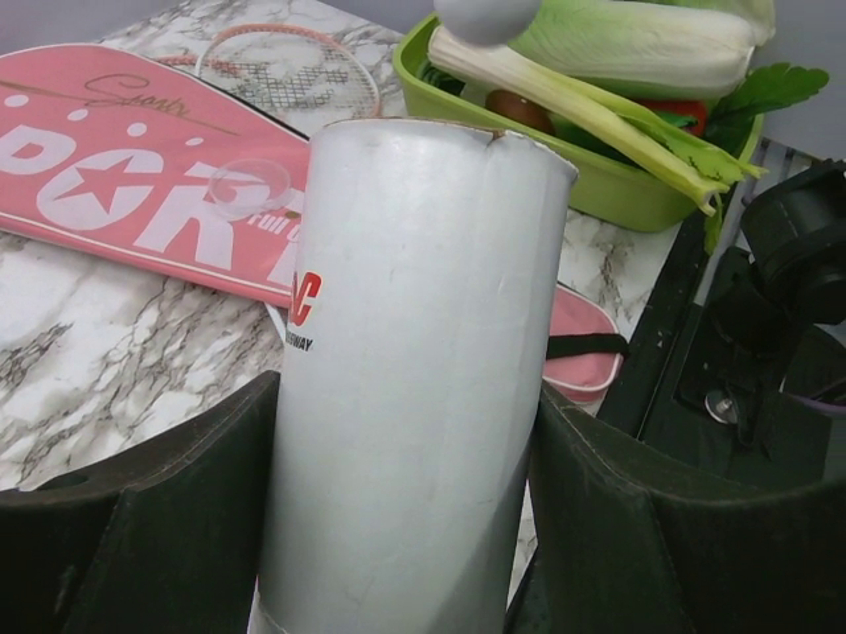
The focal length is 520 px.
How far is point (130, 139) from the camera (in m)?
0.47
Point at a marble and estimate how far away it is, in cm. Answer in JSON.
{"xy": [115, 350], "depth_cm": 38.6}
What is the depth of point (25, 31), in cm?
57.2
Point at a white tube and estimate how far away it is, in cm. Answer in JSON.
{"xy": [432, 221], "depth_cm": 10.2}
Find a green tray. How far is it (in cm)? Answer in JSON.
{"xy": [615, 192], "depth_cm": 47.5}
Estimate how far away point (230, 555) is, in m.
0.11
